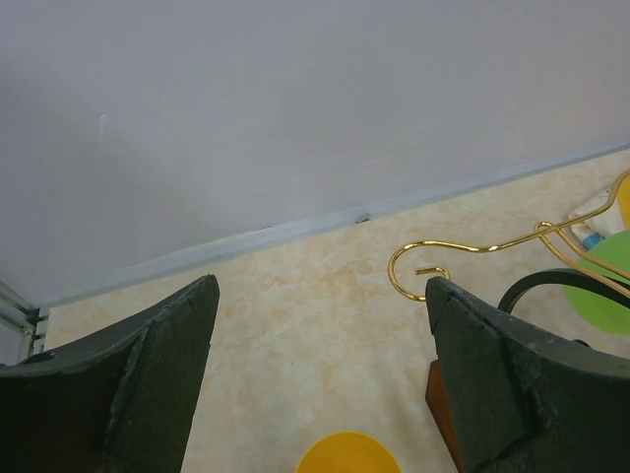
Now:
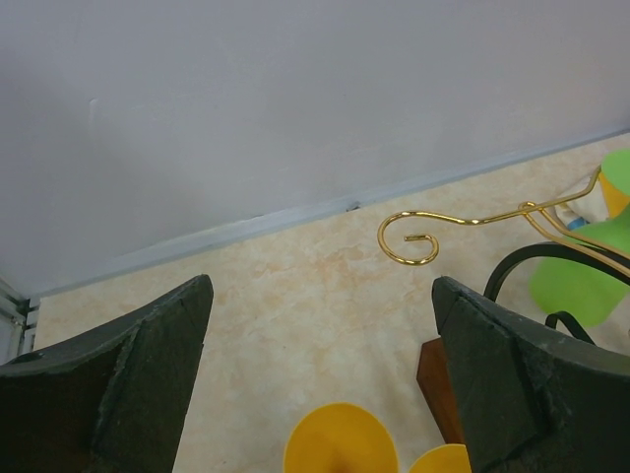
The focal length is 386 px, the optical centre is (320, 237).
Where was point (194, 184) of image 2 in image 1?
[203, 197]
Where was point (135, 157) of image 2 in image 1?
[144, 170]
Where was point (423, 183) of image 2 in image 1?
[434, 195]
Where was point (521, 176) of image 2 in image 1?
[534, 189]
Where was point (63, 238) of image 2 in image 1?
[73, 249]
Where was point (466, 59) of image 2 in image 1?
[479, 72]
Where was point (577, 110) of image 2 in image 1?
[593, 122]
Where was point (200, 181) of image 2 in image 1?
[209, 194]
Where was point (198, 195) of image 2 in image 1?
[207, 207]
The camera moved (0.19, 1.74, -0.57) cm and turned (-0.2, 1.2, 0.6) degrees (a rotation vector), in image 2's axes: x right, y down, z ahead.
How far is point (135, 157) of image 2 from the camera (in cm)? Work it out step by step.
In image 1: (144, 170)
Lens distortion: small
With the camera's turn undone = (144, 170) rotated by (0.2, -1.2, -0.6) degrees = (133, 170)
Parallax in y = 170 − 157 = 13 px
Pixels from centre = 170 − 237 = -67 px
Depth = (focal length × move down − pixels from centre × move ahead) / parallax = (386 × 1.74 − (-67) × (-0.57)) / 13 = (671.64 − 38.19) / 13 = 633.45 / 13 = 48.7 cm
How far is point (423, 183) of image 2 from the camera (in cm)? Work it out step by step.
In image 1: (434, 195)
Lens distortion: small
With the camera's turn undone = (434, 195) rotated by (0.2, -1.2, -0.6) degrees = (425, 193)
Parallax in y = 193 − 183 = 10 px
Pixels from centre = 193 − 237 = -44 px
Depth = (focal length × move down − pixels from centre × move ahead) / parallax = (386 × 1.74 − (-44) × (-0.57)) / 10 = (671.64 − 25.08) / 10 = 646.56 / 10 = 64.7 cm
